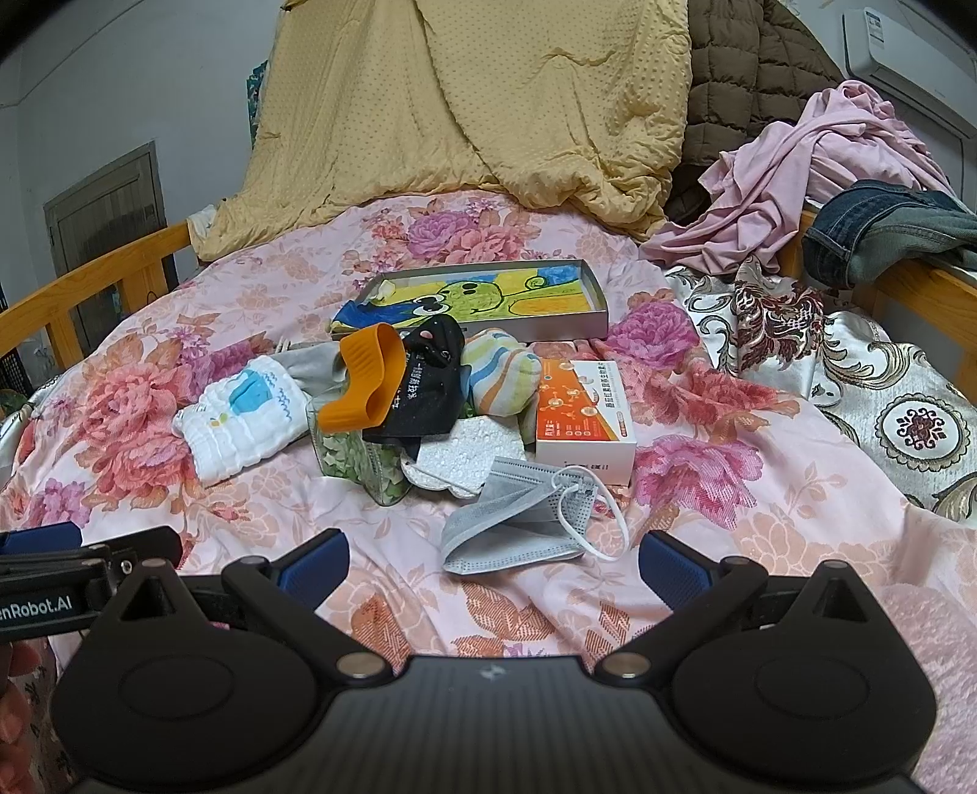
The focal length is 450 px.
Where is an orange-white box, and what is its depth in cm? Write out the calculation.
Position in the image: (580, 421)
Edge pixels: (536, 419), (633, 423)
Size in pixels = √((633 − 536)² + (423 − 419)²) = 97 px
True size ≈ 7.5 cm
Depth = focal length × true size / size in pixels = 450 × 7.5 / 97 = 34.8 cm
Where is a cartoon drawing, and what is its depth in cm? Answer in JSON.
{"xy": [488, 300], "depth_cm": 67.0}
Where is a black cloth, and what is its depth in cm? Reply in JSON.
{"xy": [428, 391], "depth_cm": 33.3}
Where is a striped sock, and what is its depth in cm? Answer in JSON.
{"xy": [501, 375], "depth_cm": 35.3}
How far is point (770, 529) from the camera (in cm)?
24.7
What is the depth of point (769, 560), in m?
0.232
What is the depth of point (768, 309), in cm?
39.3
